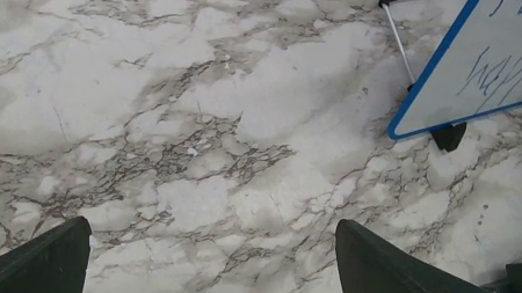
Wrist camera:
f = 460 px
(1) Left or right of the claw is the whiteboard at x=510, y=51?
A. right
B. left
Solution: A
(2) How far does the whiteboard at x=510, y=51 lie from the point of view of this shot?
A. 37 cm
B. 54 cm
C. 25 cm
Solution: A
